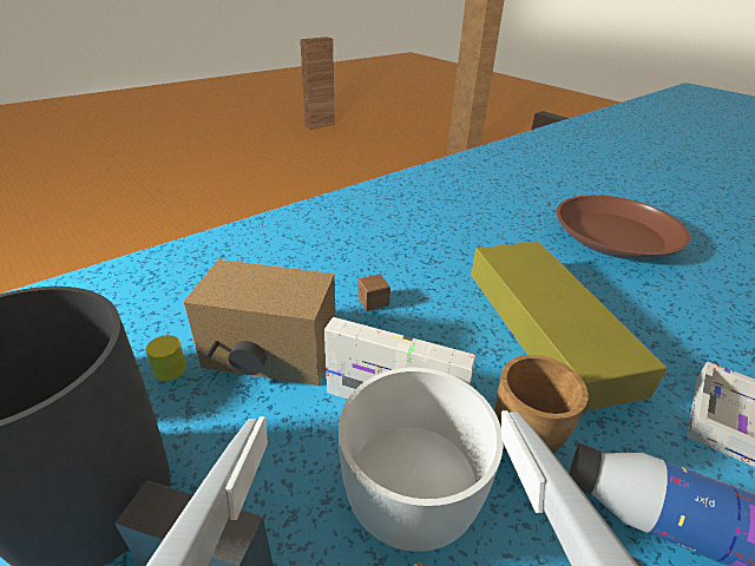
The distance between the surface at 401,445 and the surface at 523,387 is 103 mm.
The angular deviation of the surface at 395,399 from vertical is 3 deg.
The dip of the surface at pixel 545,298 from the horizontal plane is 0 deg.
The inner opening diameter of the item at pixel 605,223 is 153 mm.
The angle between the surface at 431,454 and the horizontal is 0 deg.
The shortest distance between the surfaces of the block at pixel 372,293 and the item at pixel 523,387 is 162 mm.
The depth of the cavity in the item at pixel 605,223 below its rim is 18 mm.
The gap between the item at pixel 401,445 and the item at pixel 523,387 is 16 mm.
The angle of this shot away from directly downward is 54 deg.
